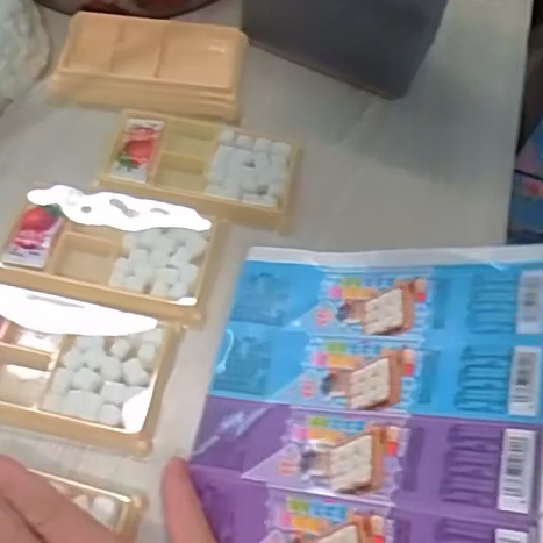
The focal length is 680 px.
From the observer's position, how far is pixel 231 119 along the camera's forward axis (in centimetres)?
49.9

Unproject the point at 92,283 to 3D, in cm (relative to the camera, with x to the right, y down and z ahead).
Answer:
(-10.7, 0.7, 40.3)

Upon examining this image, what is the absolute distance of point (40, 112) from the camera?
489 millimetres

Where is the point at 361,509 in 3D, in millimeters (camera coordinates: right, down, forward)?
(38, 102, 301)

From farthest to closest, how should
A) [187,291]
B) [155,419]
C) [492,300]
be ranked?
[187,291]
[155,419]
[492,300]

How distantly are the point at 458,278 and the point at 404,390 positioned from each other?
0.213 feet

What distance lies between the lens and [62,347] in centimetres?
37.9

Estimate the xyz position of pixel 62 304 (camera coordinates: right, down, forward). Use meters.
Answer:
(-0.122, 0.019, 0.392)

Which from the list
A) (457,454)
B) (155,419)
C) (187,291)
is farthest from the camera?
(187,291)

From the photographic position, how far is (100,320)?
389mm

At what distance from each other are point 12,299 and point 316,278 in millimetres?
177

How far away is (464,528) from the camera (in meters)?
0.276

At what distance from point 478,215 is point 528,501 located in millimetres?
264

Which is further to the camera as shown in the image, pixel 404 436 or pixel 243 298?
pixel 243 298

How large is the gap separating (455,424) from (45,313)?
0.759 ft

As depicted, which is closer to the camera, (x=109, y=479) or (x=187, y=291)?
(x=109, y=479)

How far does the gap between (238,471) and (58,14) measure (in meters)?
0.413

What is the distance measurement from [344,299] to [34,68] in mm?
305

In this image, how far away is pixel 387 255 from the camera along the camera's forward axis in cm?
37.0

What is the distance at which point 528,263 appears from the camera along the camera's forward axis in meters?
0.331

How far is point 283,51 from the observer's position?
0.532 m

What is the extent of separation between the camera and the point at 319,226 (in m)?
0.497

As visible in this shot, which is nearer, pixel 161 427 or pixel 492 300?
pixel 492 300
